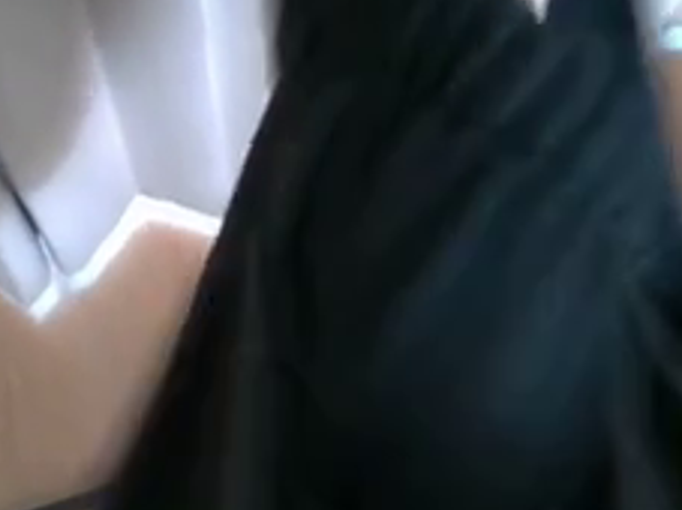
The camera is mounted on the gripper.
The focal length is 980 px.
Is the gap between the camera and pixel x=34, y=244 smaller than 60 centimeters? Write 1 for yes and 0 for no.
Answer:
0
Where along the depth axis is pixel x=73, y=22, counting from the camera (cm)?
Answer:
I'd say 88.4 centimeters.
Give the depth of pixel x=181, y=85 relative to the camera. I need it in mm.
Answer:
The camera is 1065 millimeters from pixel x=181, y=85.
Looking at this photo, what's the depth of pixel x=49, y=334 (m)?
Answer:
It's roughly 1.252 meters from the lens.
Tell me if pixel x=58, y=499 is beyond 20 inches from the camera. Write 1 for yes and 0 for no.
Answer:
1
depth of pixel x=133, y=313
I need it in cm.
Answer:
About 127.3 centimeters from the camera.
